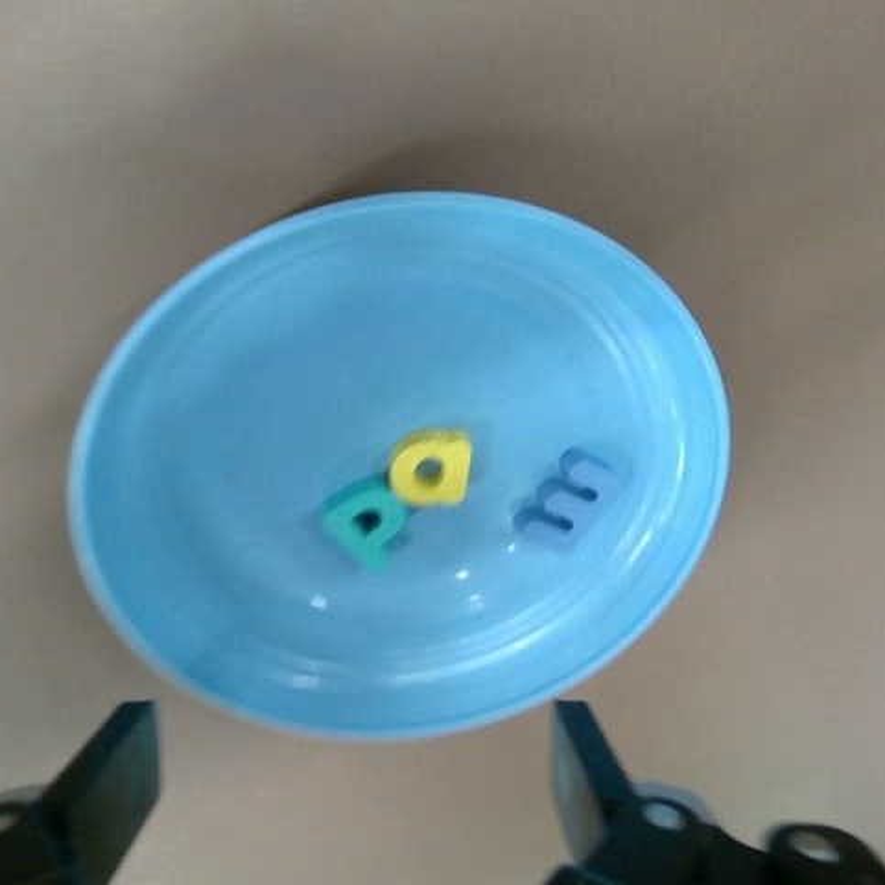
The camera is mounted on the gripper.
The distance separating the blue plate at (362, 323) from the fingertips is 10.6 centimeters.
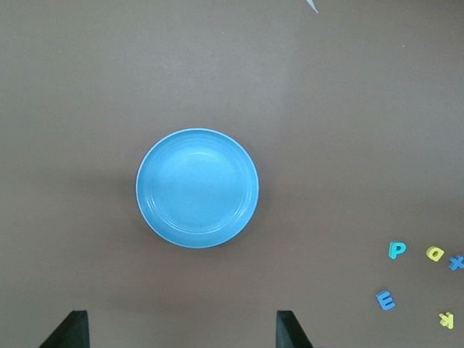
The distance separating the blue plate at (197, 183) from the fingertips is 37.6 centimeters.
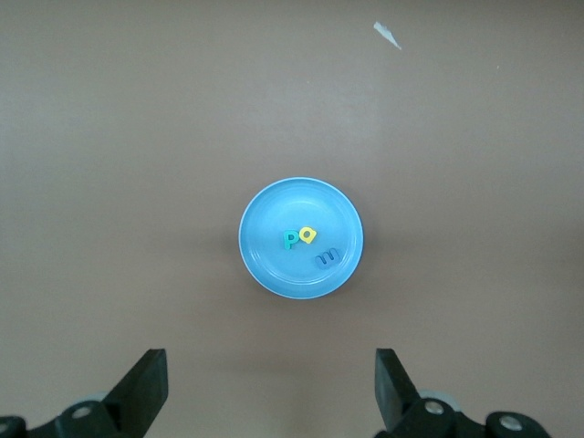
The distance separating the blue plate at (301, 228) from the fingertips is 41.8 centimeters.
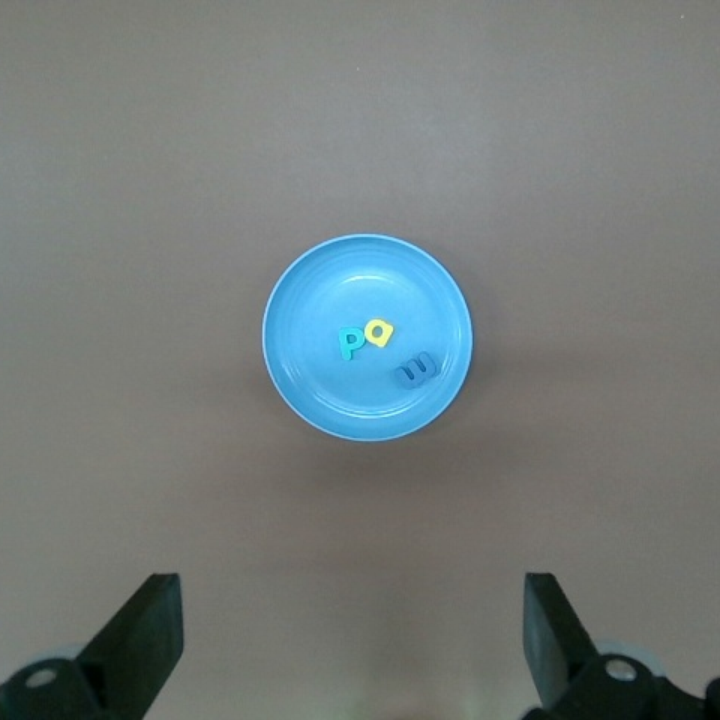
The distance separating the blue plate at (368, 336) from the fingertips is 40.7 centimeters.
